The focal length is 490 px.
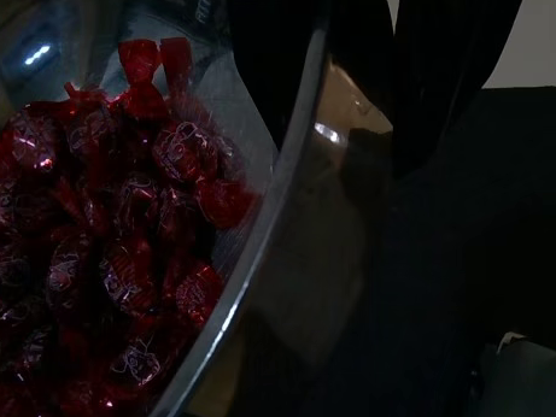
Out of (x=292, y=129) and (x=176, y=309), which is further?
(x=176, y=309)

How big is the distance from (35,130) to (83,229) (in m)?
0.045

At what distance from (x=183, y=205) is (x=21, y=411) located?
0.254ft

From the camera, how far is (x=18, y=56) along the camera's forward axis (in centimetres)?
20.2

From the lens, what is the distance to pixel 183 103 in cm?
17.1

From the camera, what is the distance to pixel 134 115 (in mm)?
169

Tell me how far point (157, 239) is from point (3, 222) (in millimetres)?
63

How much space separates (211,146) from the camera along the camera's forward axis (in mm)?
151

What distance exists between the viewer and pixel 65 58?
0.655ft

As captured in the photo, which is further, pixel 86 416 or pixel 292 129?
pixel 86 416

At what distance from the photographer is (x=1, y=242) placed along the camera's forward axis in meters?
0.177

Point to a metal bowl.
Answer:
[228,300]

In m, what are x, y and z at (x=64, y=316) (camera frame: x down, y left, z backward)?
(0.032, 0.063, -0.149)

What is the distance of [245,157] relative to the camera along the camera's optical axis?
15.2 cm

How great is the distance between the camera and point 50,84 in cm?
20.2

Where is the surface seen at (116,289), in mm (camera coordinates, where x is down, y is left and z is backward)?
(23, 46, -141)

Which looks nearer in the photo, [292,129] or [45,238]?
[292,129]

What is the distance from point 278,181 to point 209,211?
3.18 inches
